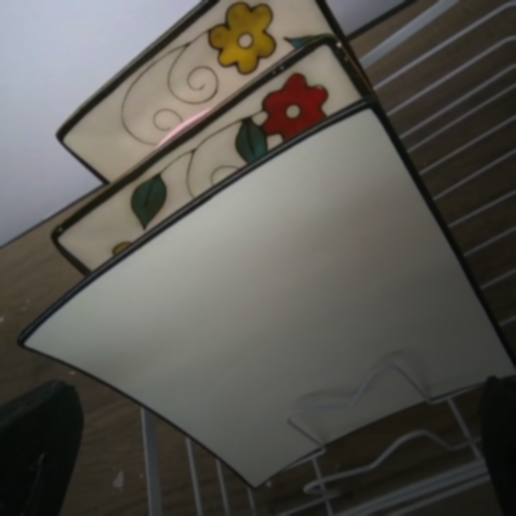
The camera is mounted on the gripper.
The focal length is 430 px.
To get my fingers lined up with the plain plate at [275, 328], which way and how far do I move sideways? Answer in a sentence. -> I'd say 0.2 centimetres to the left.
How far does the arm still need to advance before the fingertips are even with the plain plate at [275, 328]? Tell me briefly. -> 13.8 centimetres or so.
